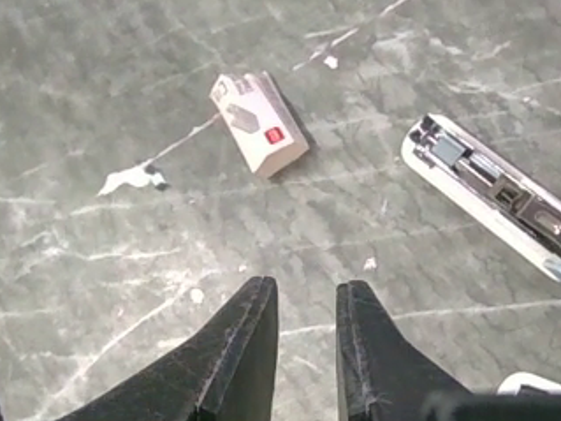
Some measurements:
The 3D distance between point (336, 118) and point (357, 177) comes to 3 cm.
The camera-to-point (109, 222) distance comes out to 44 cm.
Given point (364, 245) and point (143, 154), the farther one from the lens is point (143, 154).
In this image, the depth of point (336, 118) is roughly 40 cm.
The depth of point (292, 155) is 40 cm.
